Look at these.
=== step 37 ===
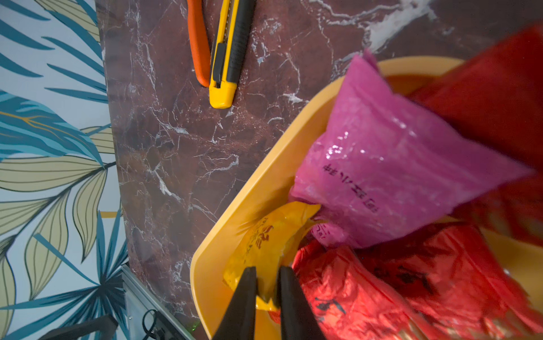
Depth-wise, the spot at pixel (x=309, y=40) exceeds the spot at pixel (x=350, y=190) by 70 mm.
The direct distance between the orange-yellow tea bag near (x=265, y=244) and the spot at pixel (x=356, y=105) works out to 80 mm.
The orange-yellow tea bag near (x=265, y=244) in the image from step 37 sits 108 mm from the camera.
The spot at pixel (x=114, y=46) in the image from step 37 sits 377 mm from the camera.
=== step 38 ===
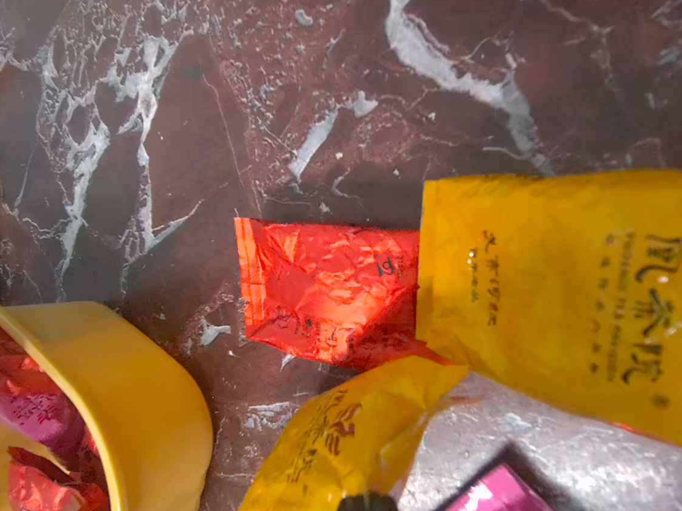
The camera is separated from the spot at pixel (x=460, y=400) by 151 mm.
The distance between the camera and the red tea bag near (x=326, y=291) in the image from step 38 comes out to 159 mm.
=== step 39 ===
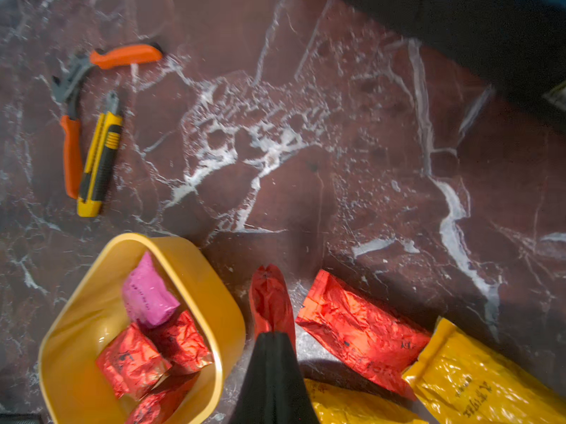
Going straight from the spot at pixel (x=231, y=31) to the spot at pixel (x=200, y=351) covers 300 mm.
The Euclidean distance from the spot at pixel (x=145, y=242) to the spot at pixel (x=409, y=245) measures 218 mm.
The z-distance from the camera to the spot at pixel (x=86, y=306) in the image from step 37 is 491 mm.
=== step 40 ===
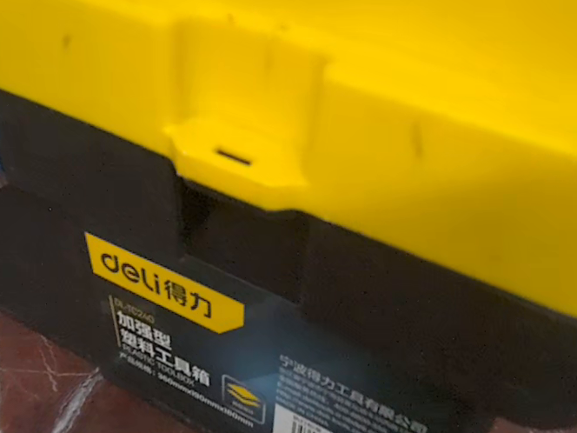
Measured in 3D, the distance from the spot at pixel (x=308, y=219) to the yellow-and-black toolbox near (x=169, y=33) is 39 mm.
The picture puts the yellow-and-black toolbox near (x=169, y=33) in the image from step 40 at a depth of 106 mm.
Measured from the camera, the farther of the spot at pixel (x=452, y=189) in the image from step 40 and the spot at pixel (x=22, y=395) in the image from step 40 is the spot at pixel (x=22, y=395) in the image from step 40.
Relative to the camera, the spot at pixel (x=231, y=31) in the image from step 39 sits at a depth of 241 mm.
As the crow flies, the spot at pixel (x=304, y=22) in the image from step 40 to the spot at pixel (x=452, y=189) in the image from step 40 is 35 mm.
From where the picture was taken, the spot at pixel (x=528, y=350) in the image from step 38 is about 103 mm away.
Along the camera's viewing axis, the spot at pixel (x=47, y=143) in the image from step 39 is 352 mm out.
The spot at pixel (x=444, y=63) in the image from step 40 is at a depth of 93 mm.
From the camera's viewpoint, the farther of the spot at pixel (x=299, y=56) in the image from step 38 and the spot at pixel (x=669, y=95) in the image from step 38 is the spot at pixel (x=299, y=56) in the image from step 38.
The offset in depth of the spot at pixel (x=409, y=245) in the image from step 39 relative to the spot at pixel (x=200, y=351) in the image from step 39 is -31 mm.
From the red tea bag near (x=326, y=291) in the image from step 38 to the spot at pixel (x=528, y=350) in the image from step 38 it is 79 mm.
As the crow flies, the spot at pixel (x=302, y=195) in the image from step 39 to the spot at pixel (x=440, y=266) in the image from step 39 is 120 mm.
